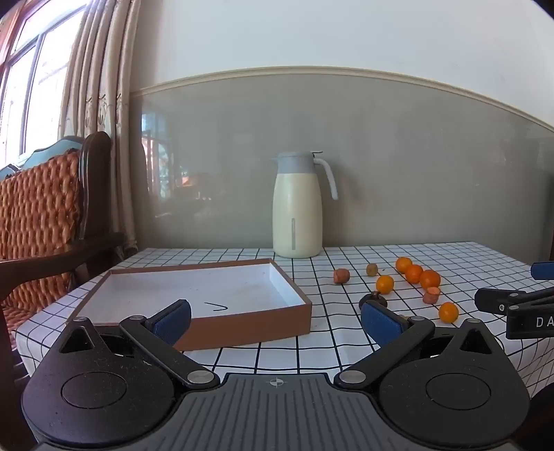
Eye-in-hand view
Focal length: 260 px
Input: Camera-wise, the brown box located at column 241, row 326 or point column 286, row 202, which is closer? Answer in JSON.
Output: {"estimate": "brown box located at column 241, row 326"}
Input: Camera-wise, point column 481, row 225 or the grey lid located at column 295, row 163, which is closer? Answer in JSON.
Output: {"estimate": "grey lid located at column 295, row 163"}
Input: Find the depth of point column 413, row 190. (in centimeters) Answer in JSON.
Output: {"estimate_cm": 74.7}
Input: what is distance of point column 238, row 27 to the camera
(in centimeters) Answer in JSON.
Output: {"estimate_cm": 67.1}
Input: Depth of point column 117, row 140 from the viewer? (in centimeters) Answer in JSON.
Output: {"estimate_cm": 69.9}
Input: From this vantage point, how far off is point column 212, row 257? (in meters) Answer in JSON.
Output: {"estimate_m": 0.681}
